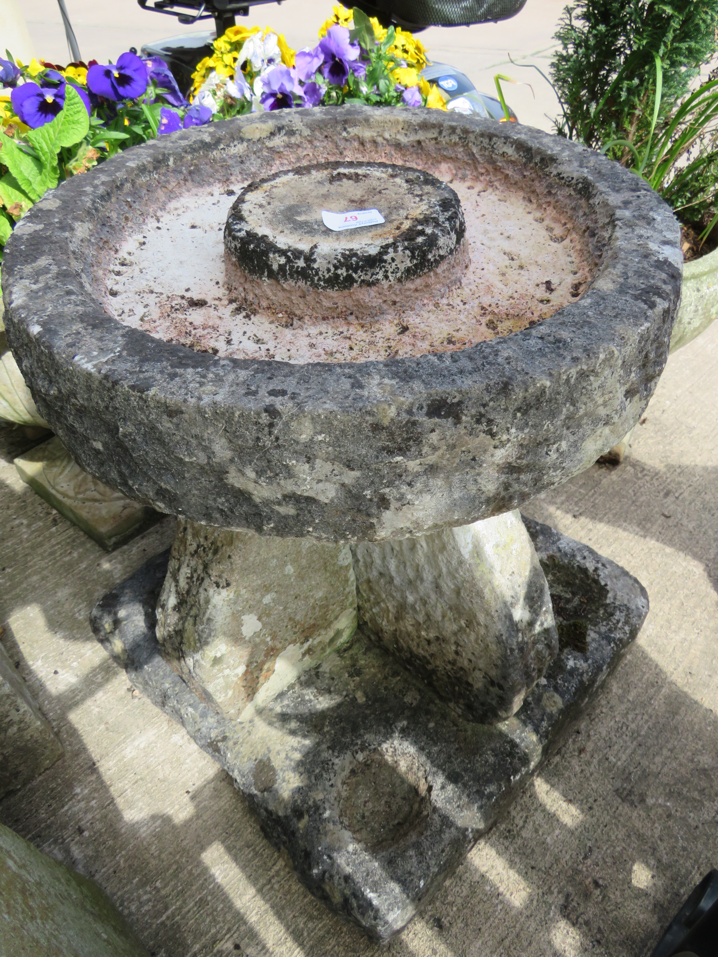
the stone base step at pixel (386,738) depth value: 76 cm
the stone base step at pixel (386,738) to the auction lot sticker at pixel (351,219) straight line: 44 cm
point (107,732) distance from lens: 82 cm
